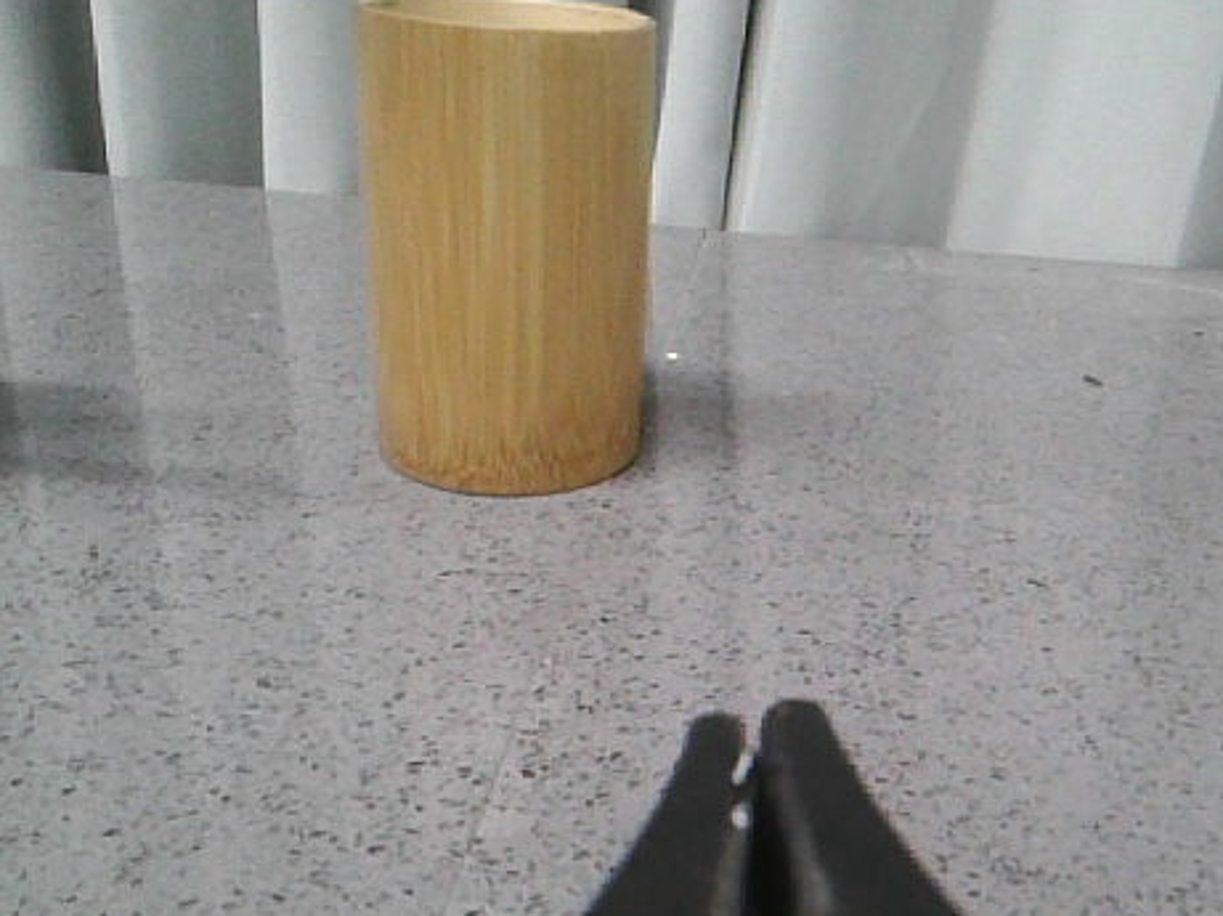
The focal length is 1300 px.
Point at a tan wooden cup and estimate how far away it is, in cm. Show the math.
Pixel: (505, 107)
Edge pixels: (370, 244), (645, 244)
Span in pixels = 645 - 370 = 275 px
Physical span ≈ 7.5 cm
Depth = focal length × physical span / span in pixels = 1300 × 7.5 / 275 = 35.5 cm
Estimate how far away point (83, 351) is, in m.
0.454
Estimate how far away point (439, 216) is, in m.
0.335
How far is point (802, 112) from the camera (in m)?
0.657
